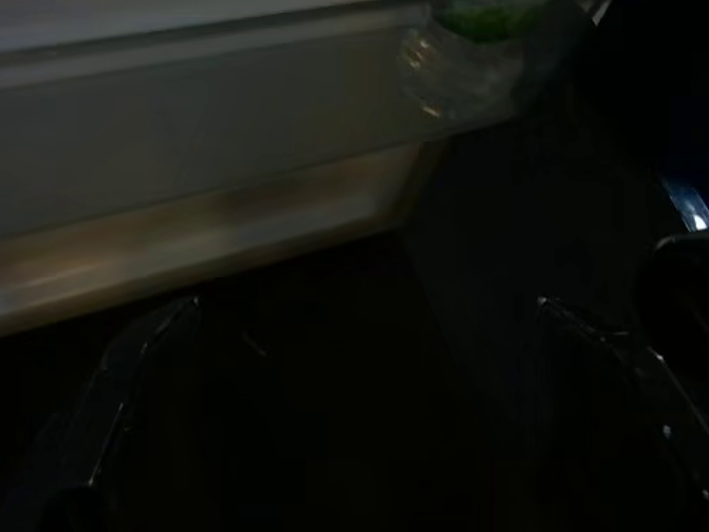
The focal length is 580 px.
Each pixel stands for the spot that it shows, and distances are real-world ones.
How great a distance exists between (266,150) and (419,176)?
264mm

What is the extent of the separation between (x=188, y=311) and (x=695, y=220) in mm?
737

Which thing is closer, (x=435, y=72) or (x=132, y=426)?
(x=132, y=426)

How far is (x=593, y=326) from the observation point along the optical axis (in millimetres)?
89

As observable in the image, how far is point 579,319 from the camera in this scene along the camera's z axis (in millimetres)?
93

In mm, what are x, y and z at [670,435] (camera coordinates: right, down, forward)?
(39, 21, 72)

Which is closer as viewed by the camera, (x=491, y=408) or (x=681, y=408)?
(x=681, y=408)

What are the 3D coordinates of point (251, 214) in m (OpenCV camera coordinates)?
(-0.087, -0.044, 0.484)

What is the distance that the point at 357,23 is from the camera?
0.730 feet

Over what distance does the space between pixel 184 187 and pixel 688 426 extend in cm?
23.6

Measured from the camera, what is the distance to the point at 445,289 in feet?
1.970

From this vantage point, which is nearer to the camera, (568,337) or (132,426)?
(132,426)

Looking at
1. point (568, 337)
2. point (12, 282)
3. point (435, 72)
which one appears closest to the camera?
point (568, 337)

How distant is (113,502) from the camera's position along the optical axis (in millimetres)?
64

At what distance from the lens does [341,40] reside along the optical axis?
228mm

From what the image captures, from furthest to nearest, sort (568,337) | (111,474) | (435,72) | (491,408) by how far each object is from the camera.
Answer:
(491,408)
(435,72)
(568,337)
(111,474)

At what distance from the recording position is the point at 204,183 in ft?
0.883

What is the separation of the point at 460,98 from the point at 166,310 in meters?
0.231

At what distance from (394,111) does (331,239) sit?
0.286 metres

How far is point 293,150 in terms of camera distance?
0.903 feet

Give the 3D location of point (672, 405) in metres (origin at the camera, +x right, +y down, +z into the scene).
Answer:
(0.041, 0.018, 0.075)

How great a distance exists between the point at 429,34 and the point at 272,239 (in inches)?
11.61

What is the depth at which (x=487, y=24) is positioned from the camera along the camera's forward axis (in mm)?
243
